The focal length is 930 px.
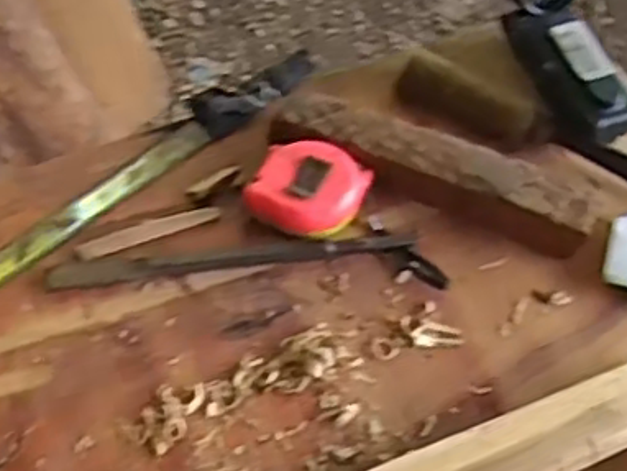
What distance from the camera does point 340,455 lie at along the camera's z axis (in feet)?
1.741

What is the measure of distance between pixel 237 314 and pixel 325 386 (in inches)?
2.85

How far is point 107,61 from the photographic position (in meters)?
1.514

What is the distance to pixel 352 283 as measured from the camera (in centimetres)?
59.6

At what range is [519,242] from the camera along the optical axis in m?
0.615

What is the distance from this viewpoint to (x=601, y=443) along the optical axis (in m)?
0.528

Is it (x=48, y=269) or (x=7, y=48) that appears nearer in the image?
(x=48, y=269)

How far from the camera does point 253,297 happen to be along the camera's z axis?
59.0cm

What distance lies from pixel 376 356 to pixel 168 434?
0.134 meters

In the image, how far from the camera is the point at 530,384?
57.3cm

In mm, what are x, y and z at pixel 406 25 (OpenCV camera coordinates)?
(200, -454, 2024)

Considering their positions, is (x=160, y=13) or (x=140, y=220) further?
(x=160, y=13)

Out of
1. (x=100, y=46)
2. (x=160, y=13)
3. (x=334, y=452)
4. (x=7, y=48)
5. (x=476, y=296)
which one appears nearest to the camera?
(x=334, y=452)

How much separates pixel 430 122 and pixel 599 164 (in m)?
0.120

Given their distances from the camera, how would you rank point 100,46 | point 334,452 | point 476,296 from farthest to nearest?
point 100,46 > point 476,296 > point 334,452

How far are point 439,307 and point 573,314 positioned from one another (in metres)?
0.086

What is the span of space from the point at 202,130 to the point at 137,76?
943 mm

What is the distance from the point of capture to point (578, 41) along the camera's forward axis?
65.1 cm

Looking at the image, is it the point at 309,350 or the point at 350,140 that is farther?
the point at 350,140

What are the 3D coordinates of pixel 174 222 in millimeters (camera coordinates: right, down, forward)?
(-91, -9, 609)

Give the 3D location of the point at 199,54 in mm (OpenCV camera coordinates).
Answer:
(-245, -387, 1991)

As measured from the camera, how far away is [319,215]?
595 millimetres

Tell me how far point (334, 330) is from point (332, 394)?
44 millimetres
